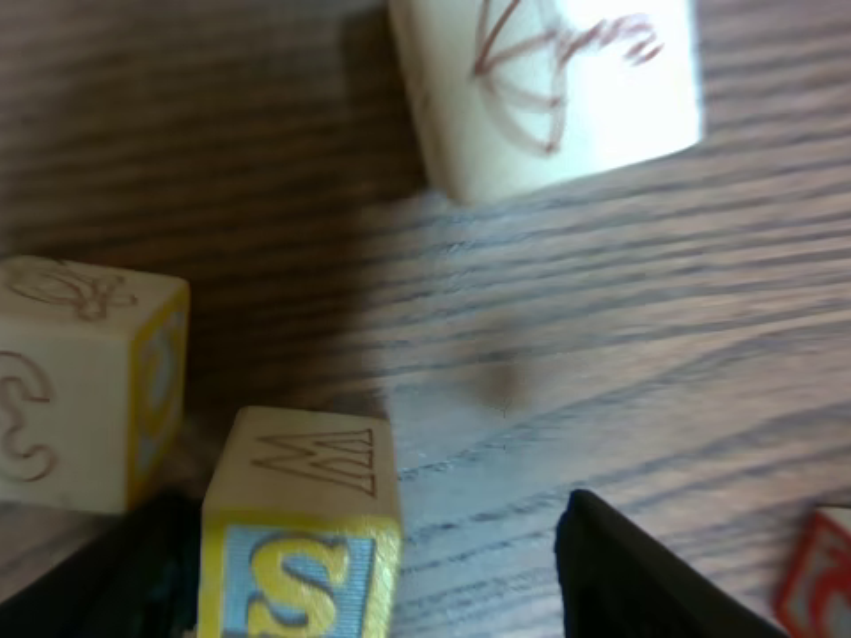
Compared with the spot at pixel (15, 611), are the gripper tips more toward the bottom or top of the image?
top
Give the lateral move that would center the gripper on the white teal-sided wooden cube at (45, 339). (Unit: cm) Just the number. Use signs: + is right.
-4.1
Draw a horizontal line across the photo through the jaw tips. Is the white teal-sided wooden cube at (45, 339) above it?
yes
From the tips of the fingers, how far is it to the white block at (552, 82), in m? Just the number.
0.071
